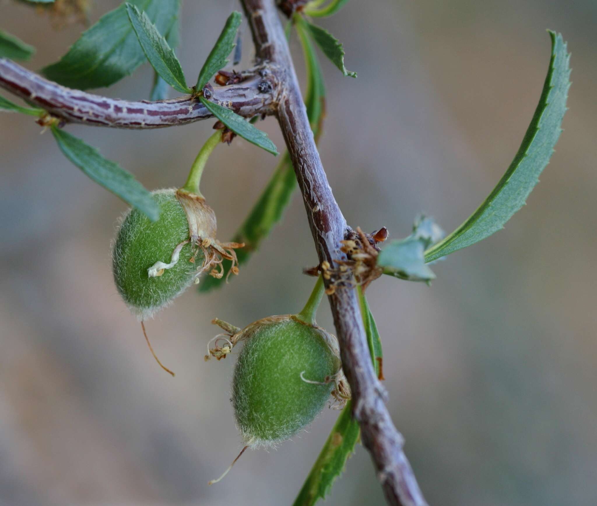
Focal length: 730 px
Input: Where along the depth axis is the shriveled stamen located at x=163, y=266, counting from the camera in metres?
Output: Close to 0.065 m.
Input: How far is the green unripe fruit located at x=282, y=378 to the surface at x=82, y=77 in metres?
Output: About 0.040 m apart.
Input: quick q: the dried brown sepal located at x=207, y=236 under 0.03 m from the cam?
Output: no
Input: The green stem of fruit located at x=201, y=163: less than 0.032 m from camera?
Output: no
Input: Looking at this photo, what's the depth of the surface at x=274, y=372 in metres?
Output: Somewhere near 0.064 m.
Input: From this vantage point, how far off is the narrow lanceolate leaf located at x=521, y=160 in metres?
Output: The narrow lanceolate leaf located at x=521, y=160 sits about 0.071 m away.
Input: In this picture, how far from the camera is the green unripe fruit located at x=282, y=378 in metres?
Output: 0.063 m.
